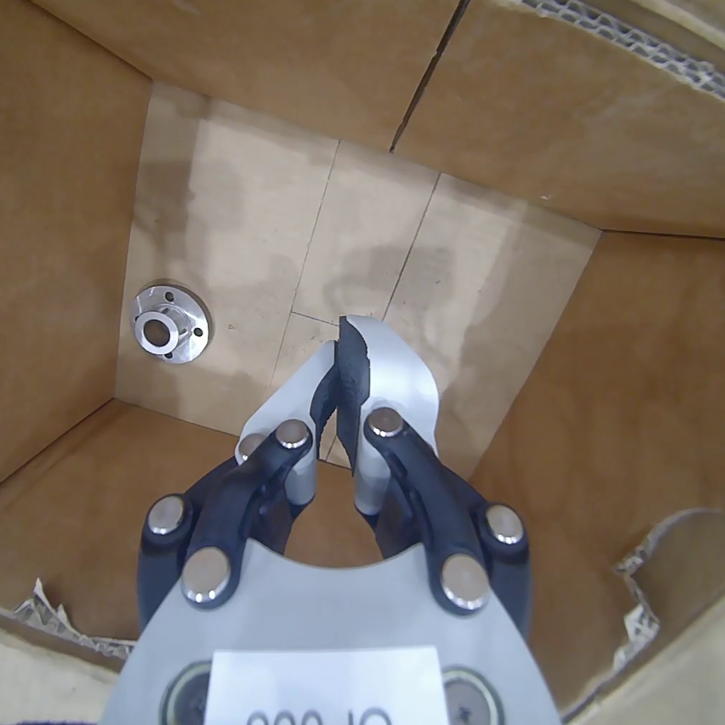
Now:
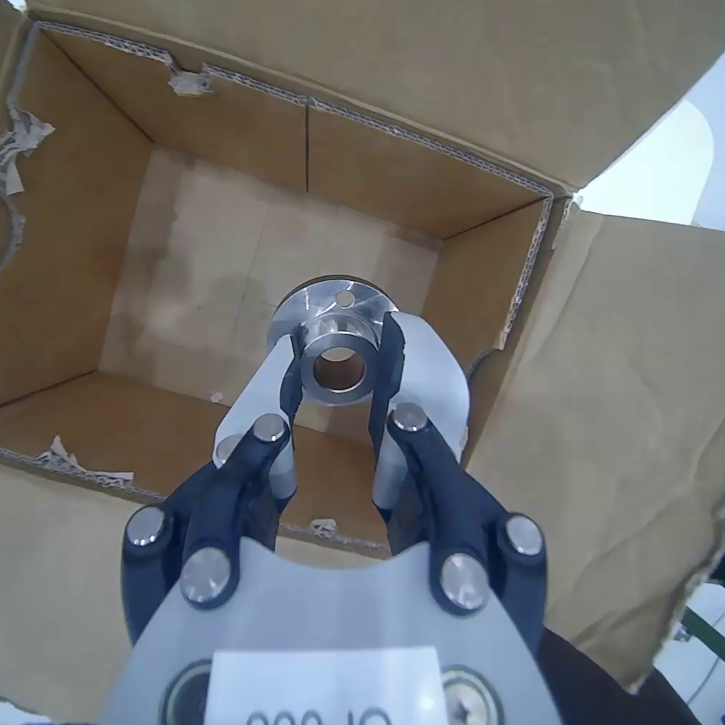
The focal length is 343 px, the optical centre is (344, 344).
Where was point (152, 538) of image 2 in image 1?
on the gripper
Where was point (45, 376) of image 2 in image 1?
[37, 442]
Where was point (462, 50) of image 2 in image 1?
out of view
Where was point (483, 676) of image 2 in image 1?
on the gripper
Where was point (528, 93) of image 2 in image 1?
out of view
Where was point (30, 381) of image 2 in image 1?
[13, 460]
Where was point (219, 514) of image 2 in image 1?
on the gripper
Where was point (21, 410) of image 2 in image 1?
[3, 506]
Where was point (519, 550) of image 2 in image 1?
on the gripper
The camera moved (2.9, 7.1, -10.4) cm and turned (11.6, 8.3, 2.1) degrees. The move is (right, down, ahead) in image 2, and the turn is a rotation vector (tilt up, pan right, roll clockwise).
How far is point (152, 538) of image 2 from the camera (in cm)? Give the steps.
Same point in image 1: it moves with the camera, so can't triangulate
Depth by eye ≈ 6.6 cm
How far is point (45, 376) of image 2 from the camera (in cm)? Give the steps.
Same point in image 1: (37, 442)
Lens distortion: too large to triangulate
Depth by eye ≈ 24.7 cm
